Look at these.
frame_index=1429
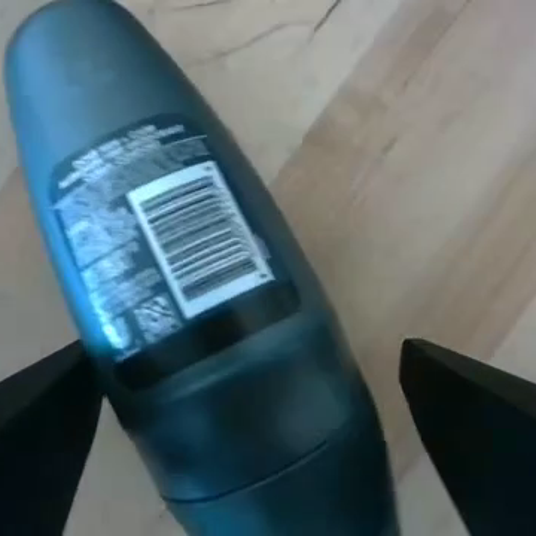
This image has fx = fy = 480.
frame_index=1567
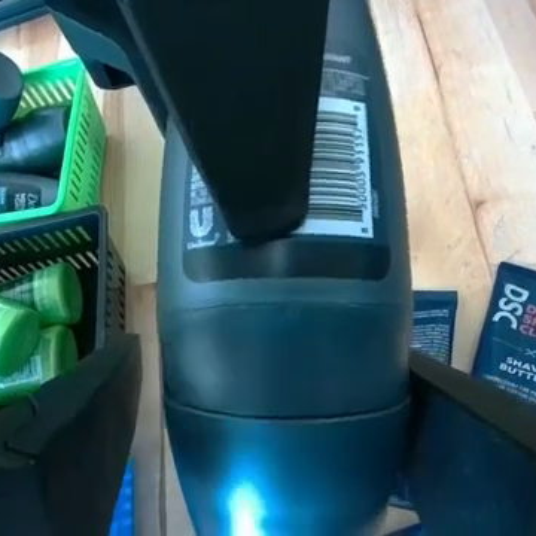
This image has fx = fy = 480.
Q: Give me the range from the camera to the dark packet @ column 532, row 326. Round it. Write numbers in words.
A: Twenty-one centimetres
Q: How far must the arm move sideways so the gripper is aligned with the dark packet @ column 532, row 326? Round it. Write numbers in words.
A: Right: thirteen centimetres
